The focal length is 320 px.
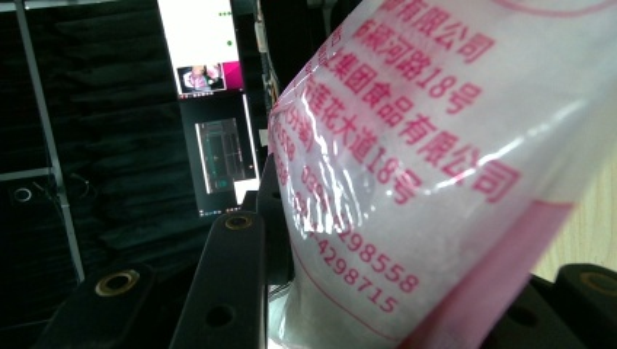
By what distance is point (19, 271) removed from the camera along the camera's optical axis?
96.27 inches

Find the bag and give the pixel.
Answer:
[437,182]

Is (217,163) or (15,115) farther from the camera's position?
(15,115)

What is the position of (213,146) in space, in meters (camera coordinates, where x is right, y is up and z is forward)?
(-0.597, 0.180, 1.981)

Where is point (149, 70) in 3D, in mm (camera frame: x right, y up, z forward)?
(-1176, 771, 2318)

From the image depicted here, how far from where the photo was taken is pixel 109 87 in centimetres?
232.0

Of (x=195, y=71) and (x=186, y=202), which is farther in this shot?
(x=186, y=202)

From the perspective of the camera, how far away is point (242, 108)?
195.6 centimetres

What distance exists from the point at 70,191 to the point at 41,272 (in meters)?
0.707

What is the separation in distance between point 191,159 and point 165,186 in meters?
0.596

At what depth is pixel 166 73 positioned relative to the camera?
7.624 ft

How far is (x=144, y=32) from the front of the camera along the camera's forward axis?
2289 mm

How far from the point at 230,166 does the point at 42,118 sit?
5.052ft

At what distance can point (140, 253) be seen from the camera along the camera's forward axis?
8.149ft

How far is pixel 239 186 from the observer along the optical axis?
2019 mm

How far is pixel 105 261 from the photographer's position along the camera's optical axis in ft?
8.123

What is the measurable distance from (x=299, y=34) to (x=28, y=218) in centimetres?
255.7
